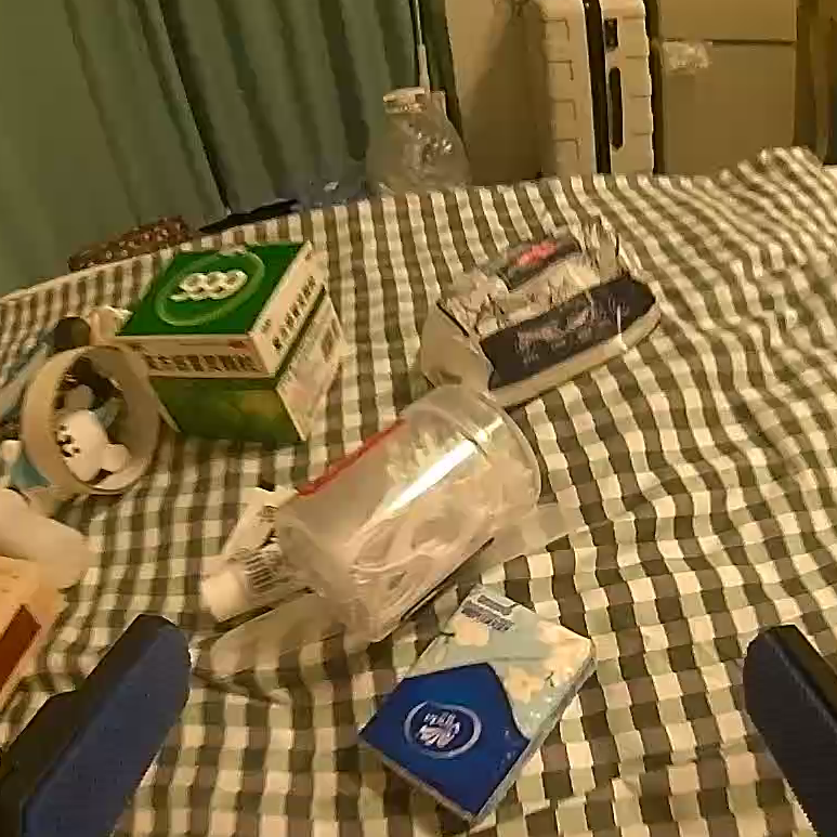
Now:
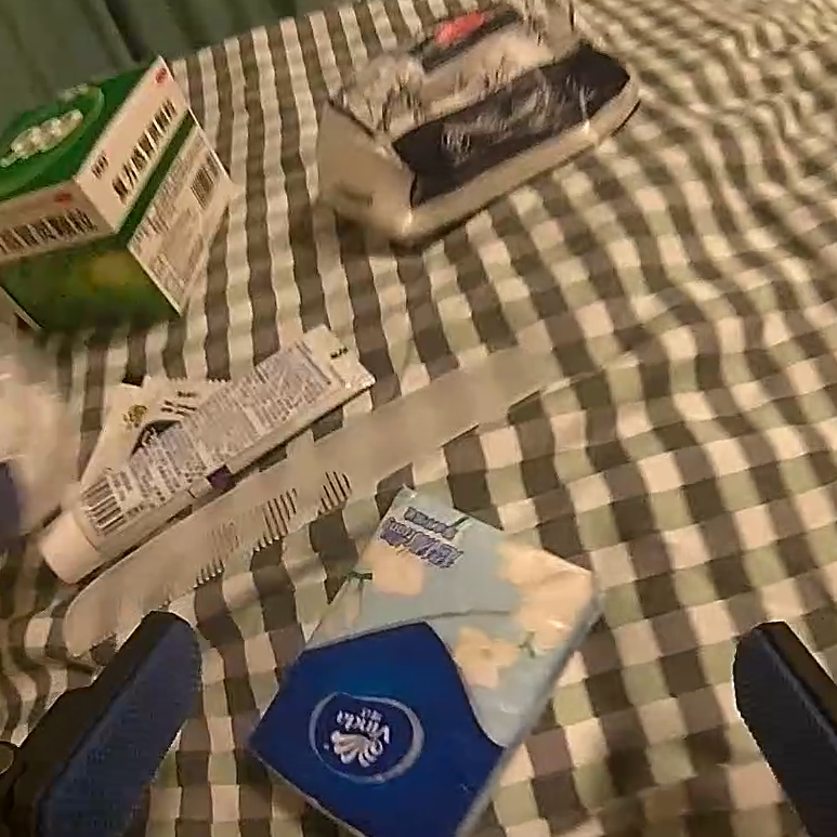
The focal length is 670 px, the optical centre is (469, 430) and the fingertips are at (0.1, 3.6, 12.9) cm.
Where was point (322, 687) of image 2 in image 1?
[416, 699]
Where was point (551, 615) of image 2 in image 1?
[566, 663]
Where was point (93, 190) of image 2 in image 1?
[261, 344]
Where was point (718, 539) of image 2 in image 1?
[676, 635]
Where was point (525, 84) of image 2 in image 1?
[578, 303]
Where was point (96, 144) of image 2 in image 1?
[264, 308]
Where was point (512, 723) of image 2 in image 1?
[536, 725]
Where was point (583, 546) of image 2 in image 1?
[587, 632]
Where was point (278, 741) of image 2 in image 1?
[382, 733]
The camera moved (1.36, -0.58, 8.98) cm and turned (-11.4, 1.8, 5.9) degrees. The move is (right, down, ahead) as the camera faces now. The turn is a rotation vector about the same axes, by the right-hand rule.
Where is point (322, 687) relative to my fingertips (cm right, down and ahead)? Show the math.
In image 1: (416, 699)
Lens distortion: significant, but it mostly cancels in the depth
Without the rotation = (416, 699) rotated by (11.4, -1.8, -5.9) degrees = (418, 559)
Parallax in y = 559 - 687 = -128 px
Pixels from centre = 559 - 430 = 129 px
Depth = (focal length * move down - pixels from centre * move ahead) / parallax = (670 * (-0.58) - 129 * 8.98) / (-128) = (-388.6 - 1158.42) / (-128) = -1547.02 / (-128) = 12.1 cm
Right of the camera ≈ -2.9 cm
Down from the camera ≈ 5.0 cm
Offset = (right, down, depth) - fingertips = (-2.9, 5.0, 12.1) - (0.1, 3.6, 12.9) = (-3.0, 1.4, -0.8) cm
Between the fingers? maybe
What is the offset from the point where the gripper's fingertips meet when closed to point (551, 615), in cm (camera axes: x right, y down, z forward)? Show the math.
In image 1: (566, 663)
Lens distortion: too large to triangulate
Depth by eye ≈ 12.6 cm
Right of the camera = (x - centre x) * depth / focal length = (551 - 469) * 12.6 / 670 = 1.5 cm
Down from the camera = (y - centre y) * depth / focal length = (615 - 430) * 12.6 / 670 = 3.5 cm
Offset = (right, down, depth) - fingertips = (1.5, 3.5, 12.6) - (0.1, 3.6, 12.9) = (1.4, -0.1, -0.3) cm
Between the fingers? yes
